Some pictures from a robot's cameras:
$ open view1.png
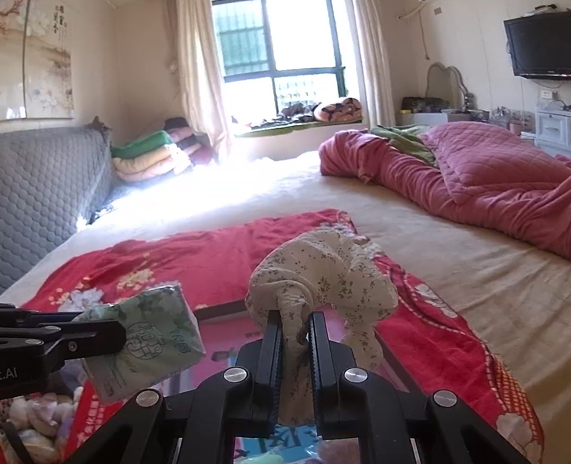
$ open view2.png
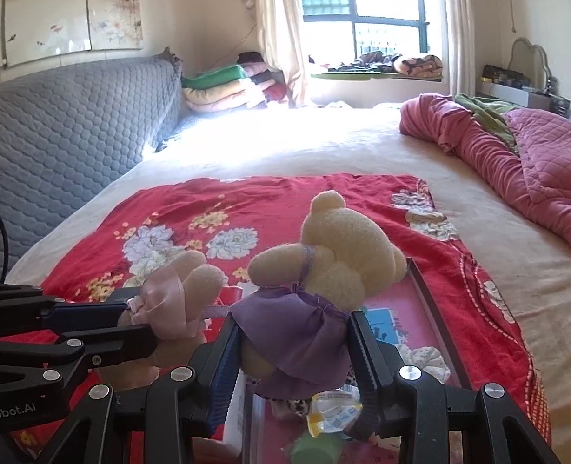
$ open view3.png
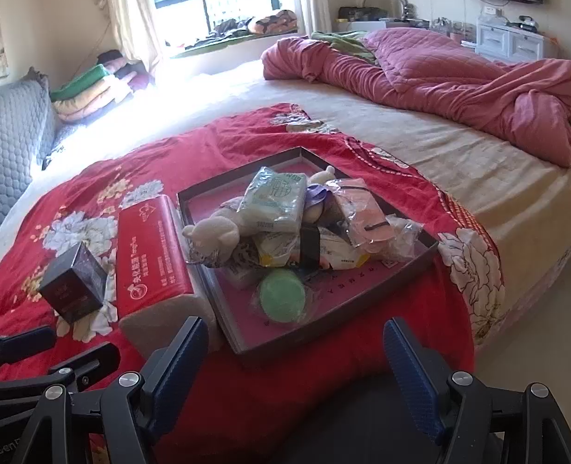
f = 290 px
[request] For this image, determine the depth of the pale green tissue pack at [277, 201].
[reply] ~0.26 metres
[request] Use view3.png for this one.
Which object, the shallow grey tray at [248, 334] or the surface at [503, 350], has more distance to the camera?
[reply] the surface at [503, 350]
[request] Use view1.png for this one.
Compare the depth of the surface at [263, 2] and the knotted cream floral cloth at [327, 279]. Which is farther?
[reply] the surface at [263, 2]
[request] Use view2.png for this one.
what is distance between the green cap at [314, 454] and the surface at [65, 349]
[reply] ~0.20 metres
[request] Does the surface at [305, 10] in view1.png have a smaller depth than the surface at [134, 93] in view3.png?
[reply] no
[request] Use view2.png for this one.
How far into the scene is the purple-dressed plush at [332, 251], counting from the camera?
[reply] ~0.13 metres
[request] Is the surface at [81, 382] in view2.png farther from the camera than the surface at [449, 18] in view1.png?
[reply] no
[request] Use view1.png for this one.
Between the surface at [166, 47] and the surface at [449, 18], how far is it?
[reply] ~2.98 metres
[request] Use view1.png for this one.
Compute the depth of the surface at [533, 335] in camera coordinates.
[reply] ~0.24 metres
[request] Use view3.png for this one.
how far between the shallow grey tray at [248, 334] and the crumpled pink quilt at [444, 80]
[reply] ~0.78 metres
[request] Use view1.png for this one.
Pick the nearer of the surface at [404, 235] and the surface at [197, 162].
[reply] the surface at [404, 235]
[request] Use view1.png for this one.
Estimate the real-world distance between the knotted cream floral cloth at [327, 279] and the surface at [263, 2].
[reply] ~4.18 metres
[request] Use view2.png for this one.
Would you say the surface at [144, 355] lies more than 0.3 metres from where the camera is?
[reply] no
